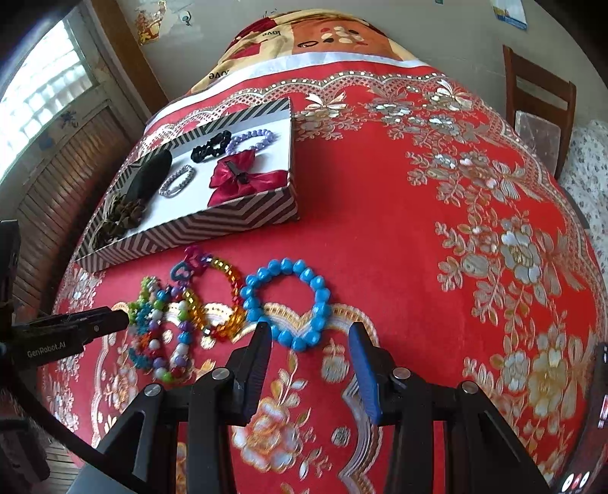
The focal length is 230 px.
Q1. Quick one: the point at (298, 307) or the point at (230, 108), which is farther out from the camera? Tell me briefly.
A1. The point at (230, 108), I'd say.

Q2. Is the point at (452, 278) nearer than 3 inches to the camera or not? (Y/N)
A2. N

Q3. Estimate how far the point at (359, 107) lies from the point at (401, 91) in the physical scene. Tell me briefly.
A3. My estimate is 4.0 inches.

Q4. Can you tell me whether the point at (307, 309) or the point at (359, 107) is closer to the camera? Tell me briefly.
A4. Pretty sure it's the point at (307, 309).

